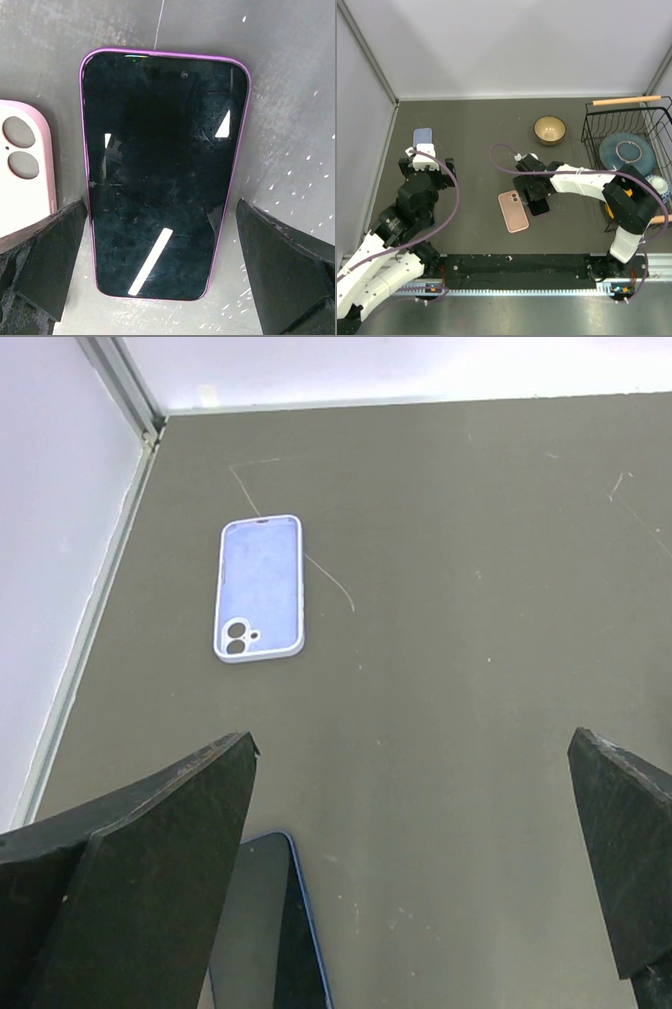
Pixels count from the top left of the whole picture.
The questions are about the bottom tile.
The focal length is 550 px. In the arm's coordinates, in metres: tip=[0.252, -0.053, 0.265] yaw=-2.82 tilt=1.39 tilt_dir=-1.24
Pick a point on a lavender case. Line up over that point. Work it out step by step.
Lavender case: pixel (259, 589)
Spot straight below the gripper: (435, 888)
Gap right in the picture ~ -0.152 m
Gap up in the picture ~ 0.254 m
Picture right, in the arm's axes = (cos(yaw), sin(yaw)) = (cos(-2.82), sin(-2.82)) = (-0.949, -0.316)
Picture up, in the arm's axes = (-sin(yaw), cos(yaw)) = (0.316, -0.949)
Move = gap right * picture right + gap up * picture up = -0.152 * (-0.949, -0.316) + 0.254 * (0.316, -0.949) = (0.225, -0.193) m
Target = tip + move = (0.252, -0.053) + (0.225, -0.193) = (0.477, -0.246) m
Length of the move = sqrt(0.225**2 + (-0.193)**2) = 0.296 m
Lined up already (within 0.02 m)? 0.296 >= 0.02, so no
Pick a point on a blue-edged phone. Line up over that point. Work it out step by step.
Blue-edged phone: pixel (280, 925)
Spot straight below the gripper: (435, 888)
Gap right in the picture ~ -0.102 m
Gap up in the picture ~ -0.023 m
Picture right, in the arm's axes = (cos(yaw), sin(yaw)) = (cos(-2.82), sin(-2.82)) = (-0.949, -0.316)
Picture up, in the arm's axes = (-sin(yaw), cos(yaw)) = (0.316, -0.949)
Move = gap right * picture right + gap up * picture up = -0.102 * (-0.949, -0.316) + (-0.023) * (0.316, -0.949) = (0.090, 0.054) m
Target = tip + move = (0.252, -0.053) + (0.090, 0.054) = (0.342, 0.001) m
Length of the move = sqrt(0.090**2 + 0.054**2) = 0.105 m
Lined up already (within 0.02 m)? 0.105 >= 0.02, so no
